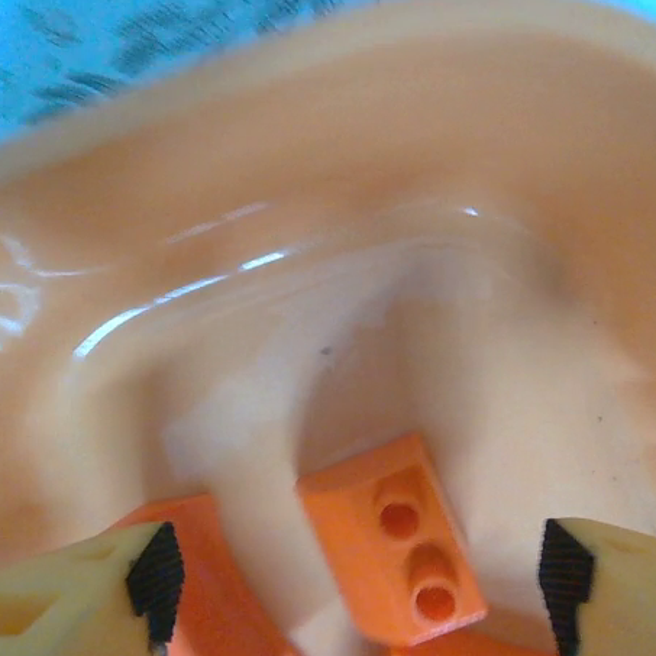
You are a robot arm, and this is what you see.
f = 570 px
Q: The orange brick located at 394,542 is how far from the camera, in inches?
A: 4.2
